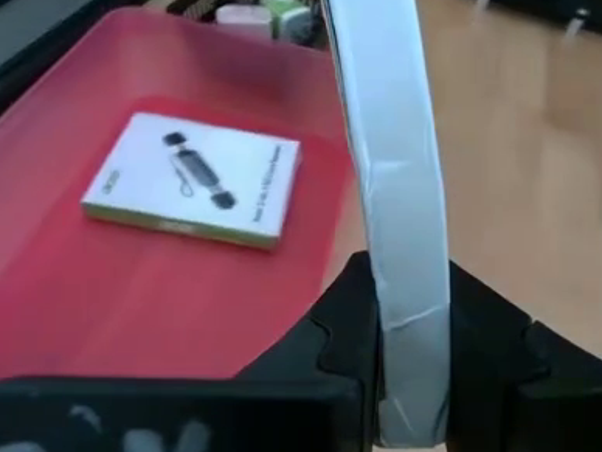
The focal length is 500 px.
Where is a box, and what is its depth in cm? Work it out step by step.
Location: (196, 177)
Endpoints: (104, 162), (290, 197)
Span in the image = √((290 − 104)² + (197 − 162)²) = 189 px
Real span ≈ 12.0 cm
Distance from the camera = focal length × real span ÷ span in the image = 500 × 12.0 ÷ 189 = 31.7 cm
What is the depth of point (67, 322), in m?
0.263
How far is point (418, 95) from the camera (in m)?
0.081
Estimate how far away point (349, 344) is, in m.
0.066
